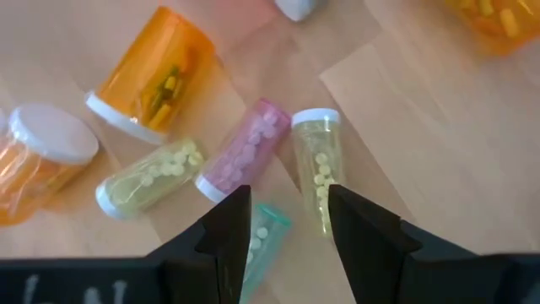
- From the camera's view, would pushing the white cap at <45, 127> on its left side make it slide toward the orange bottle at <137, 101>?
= yes
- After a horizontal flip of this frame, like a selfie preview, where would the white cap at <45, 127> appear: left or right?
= right
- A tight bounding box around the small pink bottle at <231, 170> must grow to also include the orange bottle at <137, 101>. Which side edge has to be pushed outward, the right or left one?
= left
